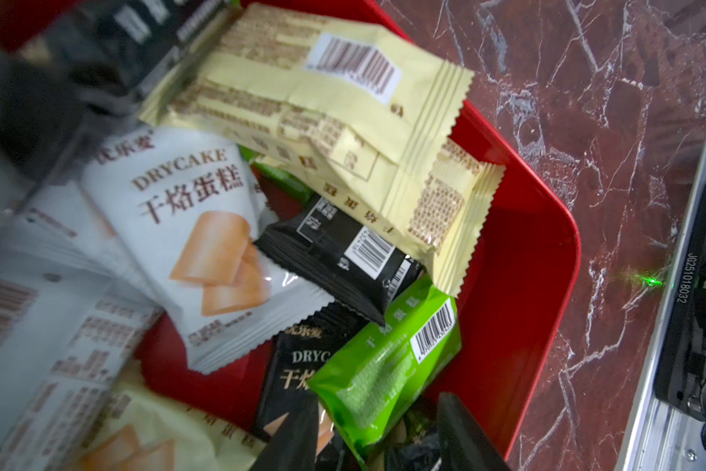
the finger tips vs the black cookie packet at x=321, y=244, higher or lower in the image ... Lower
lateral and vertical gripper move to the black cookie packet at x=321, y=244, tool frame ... Left: 0.020 metres, up: 0.044 metres
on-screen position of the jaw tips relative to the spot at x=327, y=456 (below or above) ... Above
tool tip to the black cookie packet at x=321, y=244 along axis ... 0.026 metres
